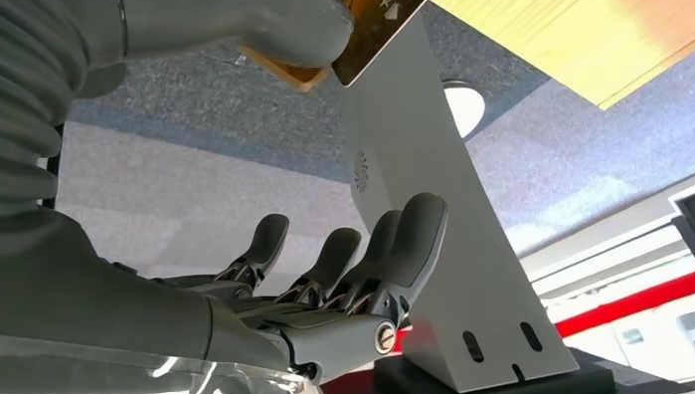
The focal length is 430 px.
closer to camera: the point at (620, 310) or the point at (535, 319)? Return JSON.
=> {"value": "point at (535, 319)"}
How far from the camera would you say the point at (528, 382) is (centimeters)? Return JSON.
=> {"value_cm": 47.3}
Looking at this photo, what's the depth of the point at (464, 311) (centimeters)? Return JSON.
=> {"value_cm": 50.6}
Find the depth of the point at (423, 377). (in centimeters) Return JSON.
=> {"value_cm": 51.2}
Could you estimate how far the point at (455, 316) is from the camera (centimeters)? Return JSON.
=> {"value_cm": 50.1}
